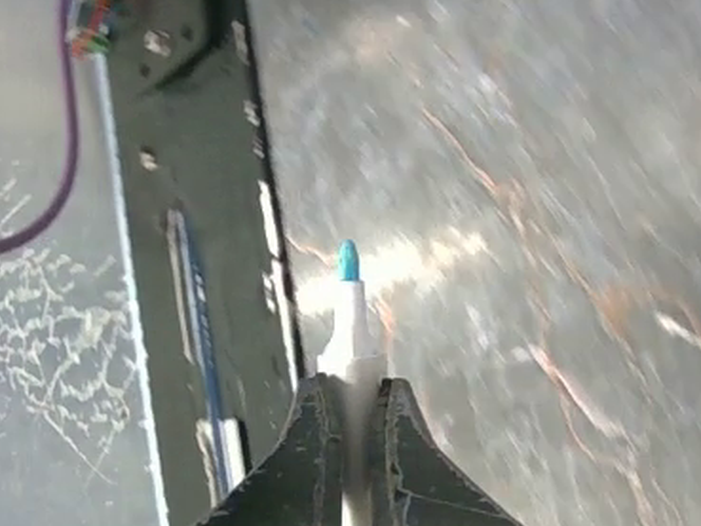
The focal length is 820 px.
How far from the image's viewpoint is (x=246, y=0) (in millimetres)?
343

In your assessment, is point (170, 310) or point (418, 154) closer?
point (418, 154)

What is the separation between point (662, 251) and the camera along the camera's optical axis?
20.5cm

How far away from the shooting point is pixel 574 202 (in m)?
0.224

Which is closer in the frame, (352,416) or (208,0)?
(352,416)

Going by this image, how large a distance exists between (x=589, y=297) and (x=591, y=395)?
0.027 meters

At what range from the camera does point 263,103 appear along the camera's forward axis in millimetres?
335

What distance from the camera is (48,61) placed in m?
0.493

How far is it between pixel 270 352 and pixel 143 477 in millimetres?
128

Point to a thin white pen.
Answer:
(350, 342)

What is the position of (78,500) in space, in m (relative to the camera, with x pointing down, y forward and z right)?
(0.138, 0.473, -0.157)

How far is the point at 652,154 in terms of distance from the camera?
0.207 m

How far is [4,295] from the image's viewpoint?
0.556 metres

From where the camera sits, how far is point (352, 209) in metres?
0.293

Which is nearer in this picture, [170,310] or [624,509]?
[624,509]

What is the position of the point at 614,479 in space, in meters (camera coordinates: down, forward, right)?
(0.058, 0.214, 0.071)

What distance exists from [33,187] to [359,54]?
0.300 meters

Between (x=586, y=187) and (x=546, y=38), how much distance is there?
44 millimetres
